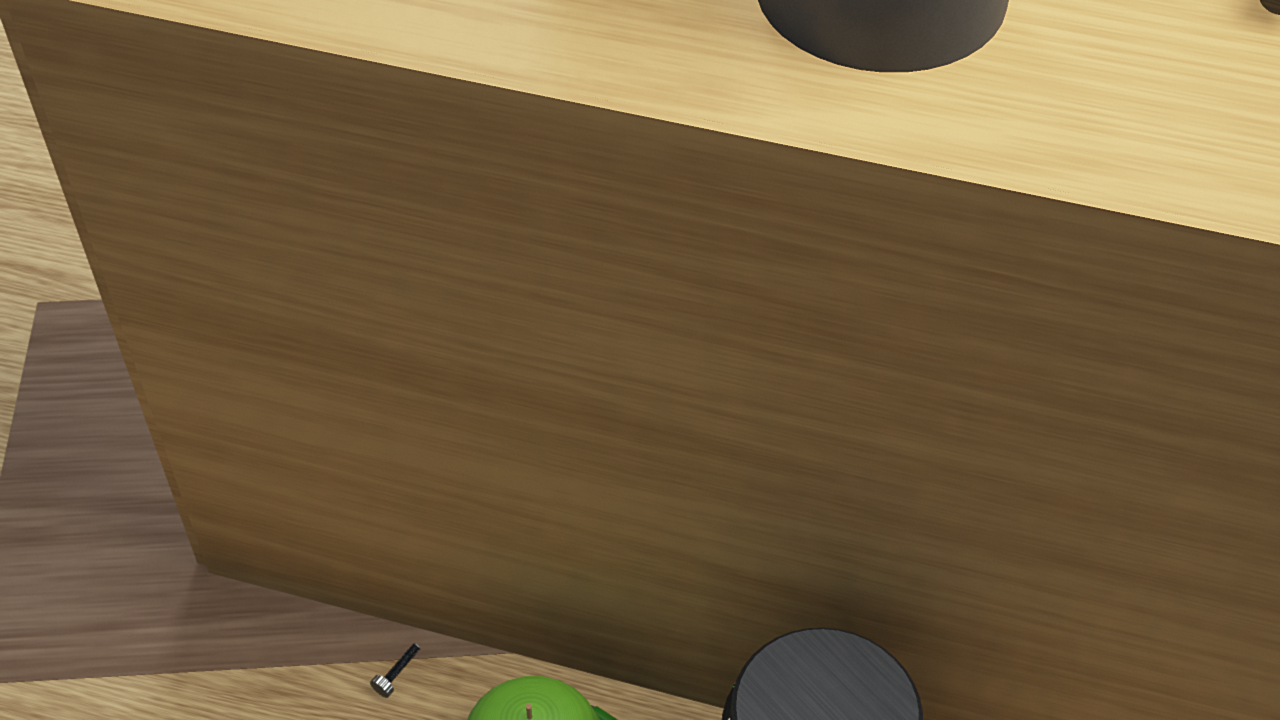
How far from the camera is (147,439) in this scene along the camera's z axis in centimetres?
93.6

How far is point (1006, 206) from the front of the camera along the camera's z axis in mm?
533

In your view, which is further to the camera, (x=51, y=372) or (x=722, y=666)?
(x=51, y=372)

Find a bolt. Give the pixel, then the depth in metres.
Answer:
(386,682), 0.828 metres

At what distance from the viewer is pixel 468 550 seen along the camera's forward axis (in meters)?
0.79

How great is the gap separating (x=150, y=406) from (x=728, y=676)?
0.980 feet

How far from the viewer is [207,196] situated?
645 millimetres

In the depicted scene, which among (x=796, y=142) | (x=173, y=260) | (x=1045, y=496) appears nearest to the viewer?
(x=796, y=142)

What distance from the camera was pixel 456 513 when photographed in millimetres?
766

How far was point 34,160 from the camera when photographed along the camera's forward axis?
107.9cm

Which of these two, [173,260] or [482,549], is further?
[482,549]

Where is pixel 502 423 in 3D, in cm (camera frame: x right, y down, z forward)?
(-5.7, 2.6, 70.2)

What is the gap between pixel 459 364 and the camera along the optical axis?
2.230 ft

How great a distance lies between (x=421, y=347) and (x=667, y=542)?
14.2 centimetres

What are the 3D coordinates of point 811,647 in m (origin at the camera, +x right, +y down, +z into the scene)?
(0.071, 0.118, 0.693)

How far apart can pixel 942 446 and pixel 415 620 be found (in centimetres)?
33.4

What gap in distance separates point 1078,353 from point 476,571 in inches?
13.26

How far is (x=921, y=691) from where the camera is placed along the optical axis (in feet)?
2.51
